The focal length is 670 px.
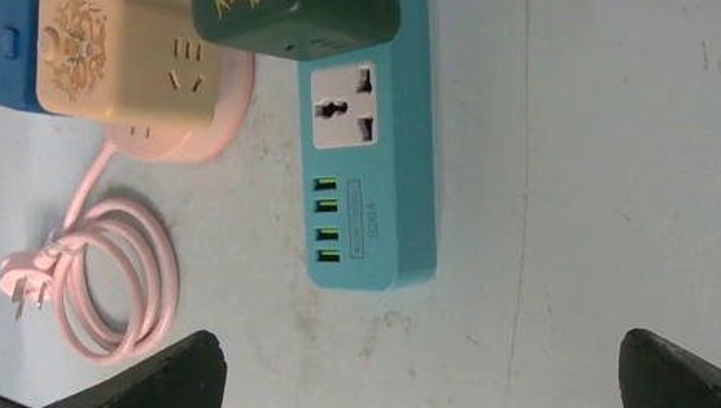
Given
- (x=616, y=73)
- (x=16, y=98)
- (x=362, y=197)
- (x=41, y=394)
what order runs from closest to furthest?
1. (x=616, y=73)
2. (x=362, y=197)
3. (x=16, y=98)
4. (x=41, y=394)

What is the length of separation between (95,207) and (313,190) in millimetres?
193

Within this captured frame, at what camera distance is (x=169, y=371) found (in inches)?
4.71

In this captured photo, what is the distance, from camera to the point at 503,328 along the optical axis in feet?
0.907

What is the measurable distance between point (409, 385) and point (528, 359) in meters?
0.063

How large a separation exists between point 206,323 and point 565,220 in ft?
0.722

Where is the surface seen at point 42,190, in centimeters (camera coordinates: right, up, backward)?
(-21.6, 0.8, -47.8)

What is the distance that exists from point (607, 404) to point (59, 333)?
0.375 metres

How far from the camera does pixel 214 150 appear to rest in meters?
0.368

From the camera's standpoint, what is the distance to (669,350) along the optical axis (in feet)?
0.378

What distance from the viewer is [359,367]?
323mm

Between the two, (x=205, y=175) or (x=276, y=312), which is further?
(x=205, y=175)

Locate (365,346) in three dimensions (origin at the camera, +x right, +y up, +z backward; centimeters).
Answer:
(0.3, -6.9, -32.0)

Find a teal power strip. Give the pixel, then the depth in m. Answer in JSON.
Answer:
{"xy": [367, 167], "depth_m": 0.279}

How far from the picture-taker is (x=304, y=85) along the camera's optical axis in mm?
298

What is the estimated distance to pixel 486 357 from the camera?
282mm

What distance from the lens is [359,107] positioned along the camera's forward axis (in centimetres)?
28.1

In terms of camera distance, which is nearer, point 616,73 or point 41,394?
point 616,73
